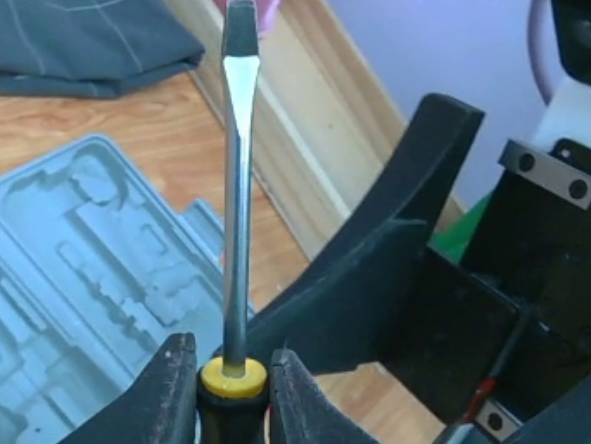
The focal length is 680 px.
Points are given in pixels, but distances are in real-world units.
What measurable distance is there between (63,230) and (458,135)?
282 millimetres

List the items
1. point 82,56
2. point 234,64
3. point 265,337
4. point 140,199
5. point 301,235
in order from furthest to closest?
point 301,235 > point 82,56 > point 140,199 > point 265,337 > point 234,64

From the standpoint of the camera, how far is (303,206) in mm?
598

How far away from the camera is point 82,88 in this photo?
49.7cm

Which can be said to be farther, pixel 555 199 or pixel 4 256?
pixel 4 256

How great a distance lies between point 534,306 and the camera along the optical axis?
0.216 meters

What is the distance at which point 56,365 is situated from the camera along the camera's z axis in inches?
14.06

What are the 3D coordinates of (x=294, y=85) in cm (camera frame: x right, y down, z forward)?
(-0.2, -14.5, 73.6)

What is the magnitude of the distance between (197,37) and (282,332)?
0.450 m

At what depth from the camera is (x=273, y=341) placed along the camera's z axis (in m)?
0.210

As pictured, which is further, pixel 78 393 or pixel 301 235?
pixel 301 235

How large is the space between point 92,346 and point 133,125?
218mm

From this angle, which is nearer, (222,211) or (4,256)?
(4,256)

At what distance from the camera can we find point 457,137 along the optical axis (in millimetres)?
220

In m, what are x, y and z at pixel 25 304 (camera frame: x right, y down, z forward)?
(-0.149, 0.045, 0.357)

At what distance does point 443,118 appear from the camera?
22.5 centimetres

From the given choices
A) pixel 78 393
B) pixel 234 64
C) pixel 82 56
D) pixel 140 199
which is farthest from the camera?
pixel 82 56

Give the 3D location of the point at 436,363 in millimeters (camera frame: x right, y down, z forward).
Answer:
(48, 49, 236)

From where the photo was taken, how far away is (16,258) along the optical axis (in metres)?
0.366

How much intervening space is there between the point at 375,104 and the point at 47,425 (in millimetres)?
568

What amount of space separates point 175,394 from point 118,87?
454 millimetres

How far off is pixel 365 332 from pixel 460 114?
7.9 centimetres

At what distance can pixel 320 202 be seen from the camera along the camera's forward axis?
0.594m
